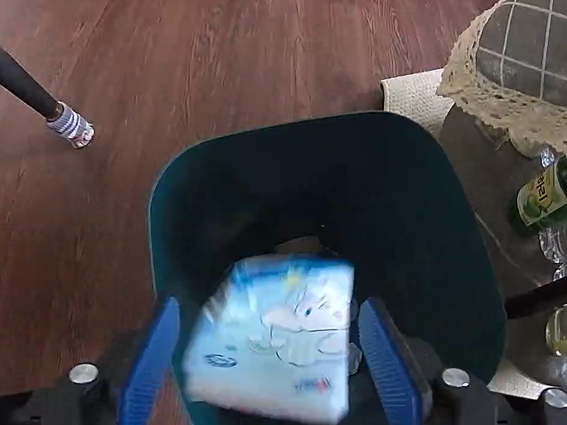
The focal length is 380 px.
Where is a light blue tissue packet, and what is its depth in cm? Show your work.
Position in the image: (275, 345)
Edges: (194, 325), (350, 345)
Apparent size = √((350 − 194)² + (345 − 325)²) = 157 px
True size ≈ 4.6 cm
Distance = focal length × true size ÷ apparent size = 380 × 4.6 ÷ 157 = 11.1 cm
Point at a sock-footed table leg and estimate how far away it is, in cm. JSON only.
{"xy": [69, 120], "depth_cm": 51.0}
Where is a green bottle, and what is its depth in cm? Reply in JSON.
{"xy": [555, 199], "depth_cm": 31.7}
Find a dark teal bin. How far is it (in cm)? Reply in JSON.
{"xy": [330, 169], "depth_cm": 34.1}
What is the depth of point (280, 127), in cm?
25.7
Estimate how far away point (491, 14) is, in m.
0.209
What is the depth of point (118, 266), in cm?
49.8
